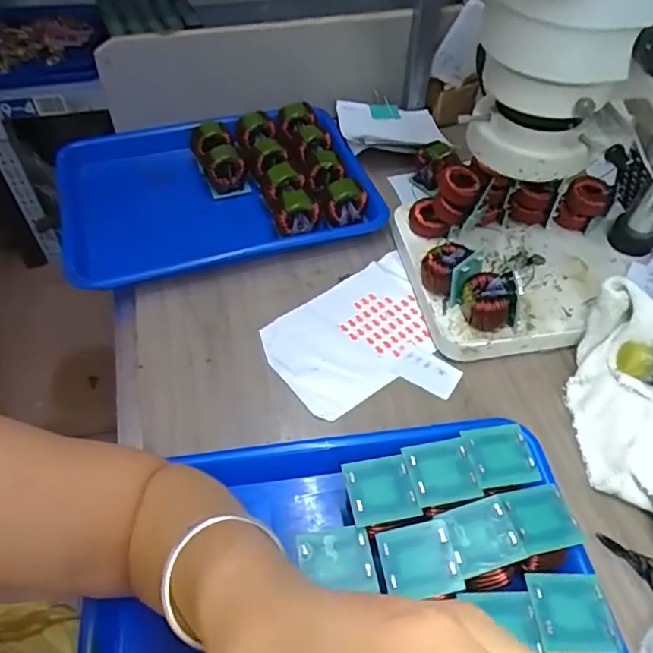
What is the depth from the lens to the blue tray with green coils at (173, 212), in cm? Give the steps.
Edges: (61, 261), (380, 193)
Physical size across the view ≈ 35.7 cm
Apparent size = sqrt((380 - 61)^2 + (261 - 193)^2) = 326 px
Focal length ≈ 550 px
Distance = focal length * physical size / apparent size = 550 * 35.7 / 326 = 60.2 cm
